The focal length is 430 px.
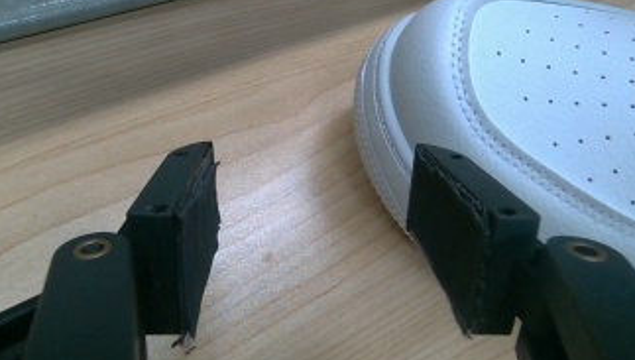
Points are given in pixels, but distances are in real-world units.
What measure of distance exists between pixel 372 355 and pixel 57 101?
0.143m

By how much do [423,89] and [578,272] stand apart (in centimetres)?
8.0

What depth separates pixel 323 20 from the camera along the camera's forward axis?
0.208 meters

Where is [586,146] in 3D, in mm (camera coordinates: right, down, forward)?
(82, -10, 136)

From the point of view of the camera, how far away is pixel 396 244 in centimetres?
16.2

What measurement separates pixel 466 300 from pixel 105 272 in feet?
0.218

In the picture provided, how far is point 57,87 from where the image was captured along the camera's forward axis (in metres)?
0.153

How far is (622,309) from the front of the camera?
0.061 meters

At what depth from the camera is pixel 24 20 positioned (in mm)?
156

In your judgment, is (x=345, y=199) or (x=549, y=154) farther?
(x=345, y=199)

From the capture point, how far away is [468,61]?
5.57 inches

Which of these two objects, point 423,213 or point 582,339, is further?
point 423,213

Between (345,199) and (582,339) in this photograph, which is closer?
(582,339)

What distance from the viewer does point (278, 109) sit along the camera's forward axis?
177 millimetres

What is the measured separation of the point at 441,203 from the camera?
0.310 ft

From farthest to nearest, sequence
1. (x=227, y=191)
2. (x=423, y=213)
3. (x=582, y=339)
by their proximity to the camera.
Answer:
1. (x=227, y=191)
2. (x=423, y=213)
3. (x=582, y=339)

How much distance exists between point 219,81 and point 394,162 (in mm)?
82

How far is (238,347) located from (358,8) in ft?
0.561

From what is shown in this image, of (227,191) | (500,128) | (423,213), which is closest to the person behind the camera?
(423,213)

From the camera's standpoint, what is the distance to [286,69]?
0.615 ft

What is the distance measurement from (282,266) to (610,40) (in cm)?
13.4

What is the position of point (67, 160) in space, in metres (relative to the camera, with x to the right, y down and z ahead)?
(-0.087, -0.007, 0.142)

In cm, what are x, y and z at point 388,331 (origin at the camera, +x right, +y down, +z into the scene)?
(2.4, 5.1, 14.6)
